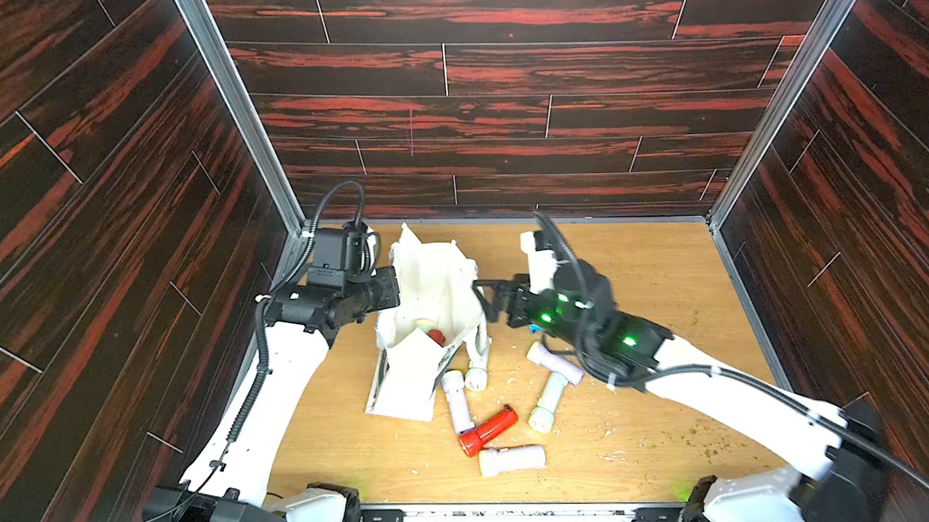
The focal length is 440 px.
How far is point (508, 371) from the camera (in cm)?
94.0
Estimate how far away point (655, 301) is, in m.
1.067
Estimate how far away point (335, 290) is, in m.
0.566
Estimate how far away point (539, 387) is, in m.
0.917
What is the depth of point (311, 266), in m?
0.566
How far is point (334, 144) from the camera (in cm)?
104.6
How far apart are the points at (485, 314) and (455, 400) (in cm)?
30.4
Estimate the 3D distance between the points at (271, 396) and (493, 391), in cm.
54.1
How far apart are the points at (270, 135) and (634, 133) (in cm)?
86.2
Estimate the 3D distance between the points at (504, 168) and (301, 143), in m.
0.495
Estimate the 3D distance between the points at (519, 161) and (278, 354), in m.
0.766
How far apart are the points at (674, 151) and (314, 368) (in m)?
0.959
